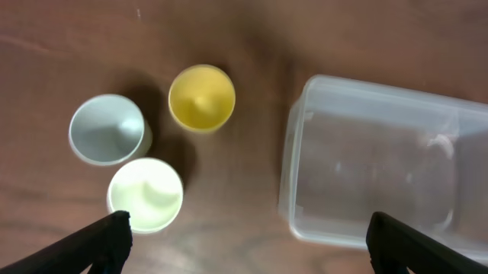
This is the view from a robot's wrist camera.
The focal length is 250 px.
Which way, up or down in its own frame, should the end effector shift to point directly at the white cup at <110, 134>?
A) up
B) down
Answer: B) down
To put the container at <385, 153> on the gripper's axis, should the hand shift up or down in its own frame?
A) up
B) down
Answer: B) down
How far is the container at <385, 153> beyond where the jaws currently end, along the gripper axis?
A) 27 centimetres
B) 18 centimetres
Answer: A) 27 centimetres
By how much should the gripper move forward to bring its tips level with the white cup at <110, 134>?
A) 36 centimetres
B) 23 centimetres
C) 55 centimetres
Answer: B) 23 centimetres
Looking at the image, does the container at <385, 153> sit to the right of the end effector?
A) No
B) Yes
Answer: B) Yes
